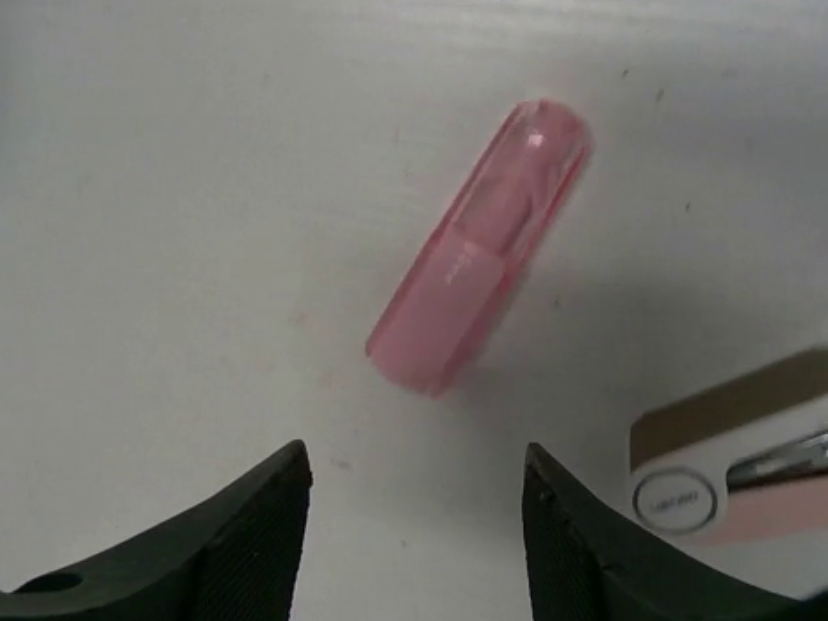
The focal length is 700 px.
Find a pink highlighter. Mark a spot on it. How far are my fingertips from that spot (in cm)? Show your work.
Where the fingertips would meet: at (414, 460), depth: about 14.9 cm
Pink highlighter: at (449, 301), depth: about 18.7 cm
Ahead = object depth - fingertip depth = 18.7 - 14.9 = 3.8 cm
Right of the fingertips: about 0.8 cm
Down from the fingertips: about -3.8 cm
Distance = sqrt(ahead^2 + right^2 + down^2) = sqrt(3.8^2 + 0.8^2 + (-3.8)^2) = 5.4 cm
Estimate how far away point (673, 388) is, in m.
0.194
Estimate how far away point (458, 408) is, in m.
0.213
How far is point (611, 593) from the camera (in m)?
0.077
